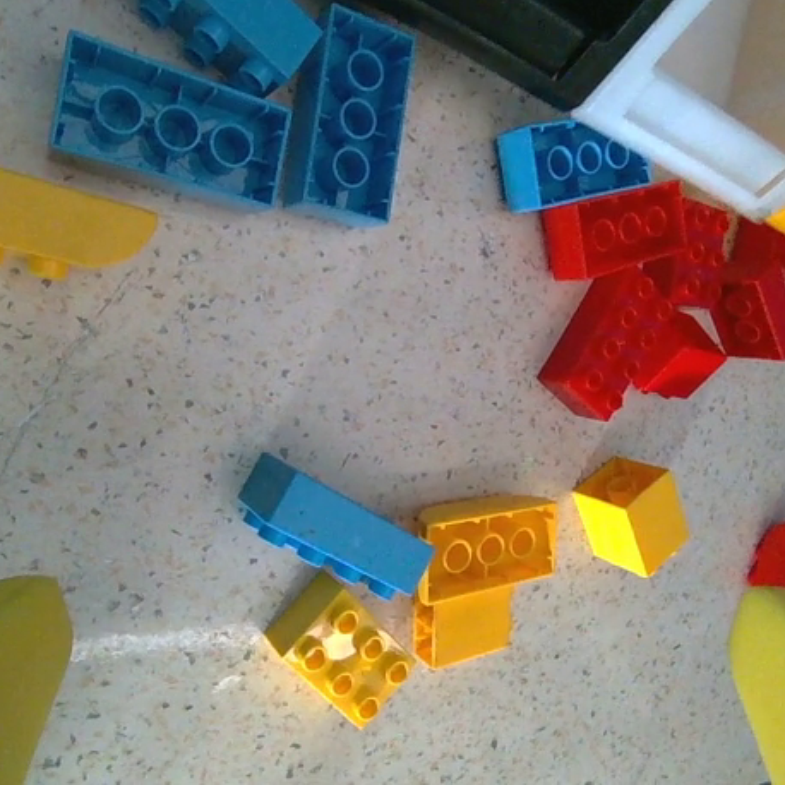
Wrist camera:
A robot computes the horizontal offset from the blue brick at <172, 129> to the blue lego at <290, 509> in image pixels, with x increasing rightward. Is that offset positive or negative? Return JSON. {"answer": "positive"}
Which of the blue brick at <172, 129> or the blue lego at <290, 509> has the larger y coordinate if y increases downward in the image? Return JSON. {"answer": "the blue lego"}
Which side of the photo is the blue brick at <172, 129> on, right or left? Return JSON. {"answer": "left"}
